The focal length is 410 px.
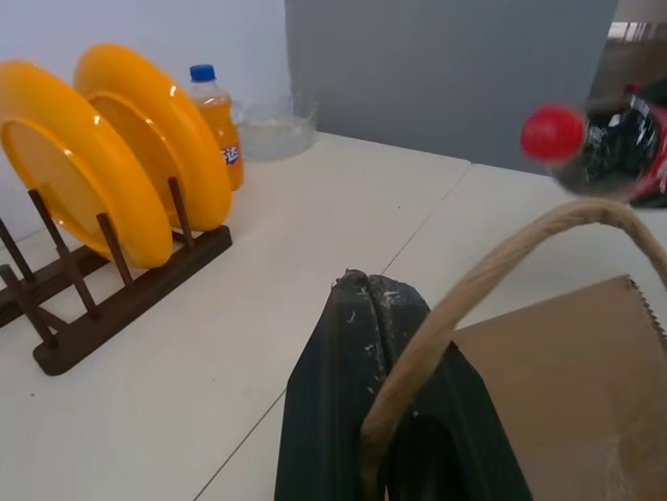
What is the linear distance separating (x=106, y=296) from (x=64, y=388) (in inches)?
4.13

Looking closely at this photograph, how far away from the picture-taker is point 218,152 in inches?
14.52

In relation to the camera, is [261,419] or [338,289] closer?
[338,289]

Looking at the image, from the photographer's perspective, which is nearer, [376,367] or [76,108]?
[376,367]

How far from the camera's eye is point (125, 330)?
369 millimetres

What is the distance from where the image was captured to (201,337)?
35.8cm

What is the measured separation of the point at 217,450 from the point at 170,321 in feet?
0.467

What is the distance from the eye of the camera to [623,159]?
253 millimetres

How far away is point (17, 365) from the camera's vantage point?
341 millimetres

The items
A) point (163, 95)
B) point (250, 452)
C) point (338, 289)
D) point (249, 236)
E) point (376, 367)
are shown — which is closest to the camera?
point (376, 367)

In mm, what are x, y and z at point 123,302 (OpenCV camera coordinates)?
(-189, 43, 374)

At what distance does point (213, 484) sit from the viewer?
0.254 metres

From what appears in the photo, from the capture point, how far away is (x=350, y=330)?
0.222ft

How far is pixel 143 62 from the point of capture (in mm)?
336

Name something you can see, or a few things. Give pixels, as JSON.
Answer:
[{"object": "raised twine handle", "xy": [491, 273]}]

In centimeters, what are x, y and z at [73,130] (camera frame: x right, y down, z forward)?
(-18.6, -8.9, 29.5)

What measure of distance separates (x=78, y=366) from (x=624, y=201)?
1.396 ft

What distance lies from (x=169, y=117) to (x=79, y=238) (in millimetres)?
180
